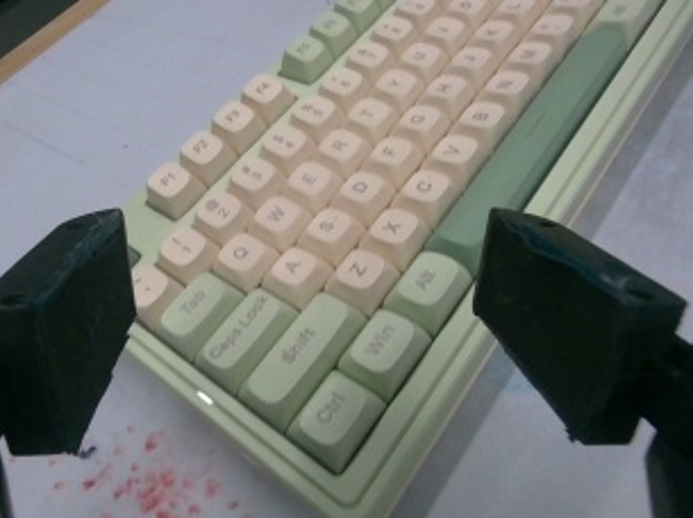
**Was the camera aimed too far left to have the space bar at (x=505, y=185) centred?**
yes

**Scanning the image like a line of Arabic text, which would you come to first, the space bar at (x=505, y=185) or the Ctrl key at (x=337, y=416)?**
the space bar

